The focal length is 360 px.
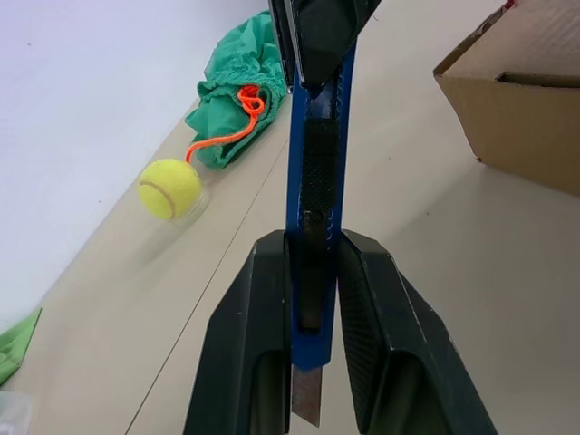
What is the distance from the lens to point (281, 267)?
2.92 inches

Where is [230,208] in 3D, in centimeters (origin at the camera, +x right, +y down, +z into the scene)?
(-6.3, -1.0, 37.7)

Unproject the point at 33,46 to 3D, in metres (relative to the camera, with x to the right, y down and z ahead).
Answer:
(-0.366, -0.246, 0.501)

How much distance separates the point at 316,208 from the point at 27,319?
578 mm

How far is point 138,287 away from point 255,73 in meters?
0.29

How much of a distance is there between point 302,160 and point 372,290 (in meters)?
0.04

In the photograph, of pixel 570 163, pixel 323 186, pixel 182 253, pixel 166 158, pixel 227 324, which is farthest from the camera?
pixel 166 158

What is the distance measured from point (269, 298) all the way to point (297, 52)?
55mm

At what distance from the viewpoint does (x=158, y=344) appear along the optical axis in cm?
29.7

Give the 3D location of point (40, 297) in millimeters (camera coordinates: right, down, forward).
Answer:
(-368, 117, 518)

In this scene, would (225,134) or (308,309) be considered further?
(225,134)

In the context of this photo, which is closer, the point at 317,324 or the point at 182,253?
the point at 317,324

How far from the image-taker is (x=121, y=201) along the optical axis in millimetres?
606

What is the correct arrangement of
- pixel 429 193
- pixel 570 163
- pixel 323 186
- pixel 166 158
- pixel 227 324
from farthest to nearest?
pixel 166 158 > pixel 429 193 > pixel 570 163 > pixel 323 186 > pixel 227 324

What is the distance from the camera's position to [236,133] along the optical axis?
389 millimetres

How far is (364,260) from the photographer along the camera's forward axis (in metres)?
0.07

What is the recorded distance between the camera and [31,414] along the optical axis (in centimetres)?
32.0

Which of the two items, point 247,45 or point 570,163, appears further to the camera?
point 247,45

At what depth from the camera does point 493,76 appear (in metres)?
0.15

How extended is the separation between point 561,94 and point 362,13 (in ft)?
0.31

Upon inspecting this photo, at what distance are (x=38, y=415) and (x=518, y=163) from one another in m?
0.43

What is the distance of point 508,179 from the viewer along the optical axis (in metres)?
0.18

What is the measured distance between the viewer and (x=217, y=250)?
33.7 cm
